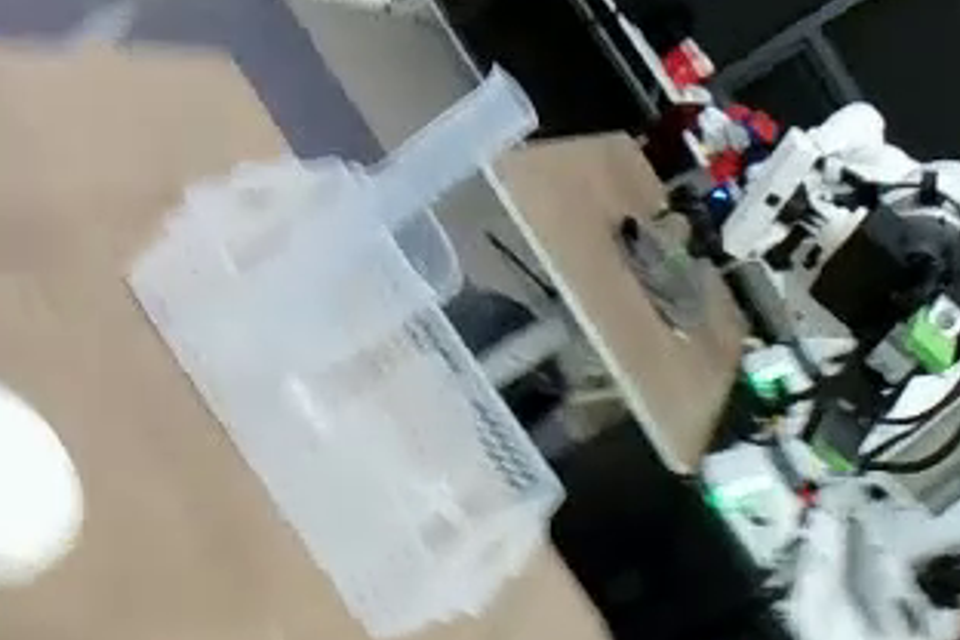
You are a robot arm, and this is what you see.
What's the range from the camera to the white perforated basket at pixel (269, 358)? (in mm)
613mm
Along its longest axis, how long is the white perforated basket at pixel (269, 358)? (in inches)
11.8in
